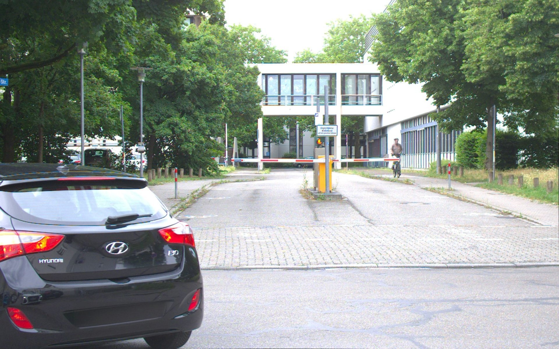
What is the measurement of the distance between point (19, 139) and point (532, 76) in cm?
2559

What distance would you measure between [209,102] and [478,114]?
523 inches

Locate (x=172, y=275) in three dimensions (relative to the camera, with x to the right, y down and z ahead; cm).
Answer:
(-71, 70, 668)

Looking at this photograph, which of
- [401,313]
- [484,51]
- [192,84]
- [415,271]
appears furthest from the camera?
[192,84]

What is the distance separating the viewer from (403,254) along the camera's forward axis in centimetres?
1544

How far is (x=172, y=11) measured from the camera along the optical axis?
87.6 feet

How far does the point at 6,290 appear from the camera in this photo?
20.1 ft

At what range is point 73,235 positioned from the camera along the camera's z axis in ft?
21.5

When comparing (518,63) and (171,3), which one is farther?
(518,63)

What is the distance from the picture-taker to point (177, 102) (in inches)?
1879

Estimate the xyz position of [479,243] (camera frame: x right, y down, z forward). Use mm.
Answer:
(3463, 1232, 17065)

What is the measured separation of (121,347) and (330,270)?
7.97 metres

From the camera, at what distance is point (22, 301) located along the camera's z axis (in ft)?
20.4

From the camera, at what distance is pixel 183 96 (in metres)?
50.2

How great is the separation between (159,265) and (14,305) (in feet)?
3.94

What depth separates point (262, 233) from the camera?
61.3 feet

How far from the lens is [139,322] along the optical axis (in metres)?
6.61

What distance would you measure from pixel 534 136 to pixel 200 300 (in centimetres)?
4043

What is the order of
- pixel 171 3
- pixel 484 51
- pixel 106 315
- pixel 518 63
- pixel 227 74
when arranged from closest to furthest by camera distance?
pixel 106 315
pixel 171 3
pixel 518 63
pixel 484 51
pixel 227 74

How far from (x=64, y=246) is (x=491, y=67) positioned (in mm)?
30722

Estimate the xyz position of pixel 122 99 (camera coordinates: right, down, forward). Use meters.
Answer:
(-6.91, -3.19, 44.41)

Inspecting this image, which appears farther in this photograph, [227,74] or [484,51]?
[227,74]

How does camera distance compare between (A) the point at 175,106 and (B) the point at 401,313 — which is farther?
(A) the point at 175,106
